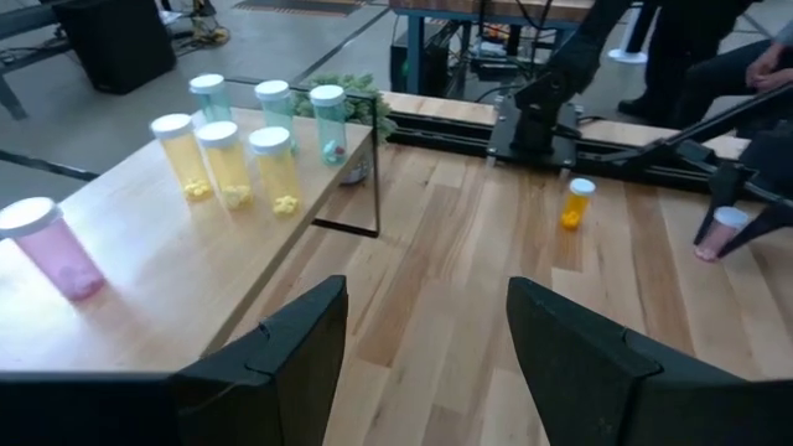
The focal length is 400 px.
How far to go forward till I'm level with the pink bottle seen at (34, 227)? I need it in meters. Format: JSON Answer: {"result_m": 0.10}
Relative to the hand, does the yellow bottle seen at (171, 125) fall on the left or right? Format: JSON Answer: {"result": "left"}
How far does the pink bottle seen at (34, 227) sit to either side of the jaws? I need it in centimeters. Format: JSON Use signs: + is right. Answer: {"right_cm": -20}
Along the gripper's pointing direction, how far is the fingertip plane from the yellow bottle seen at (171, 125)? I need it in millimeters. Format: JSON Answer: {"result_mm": 193}
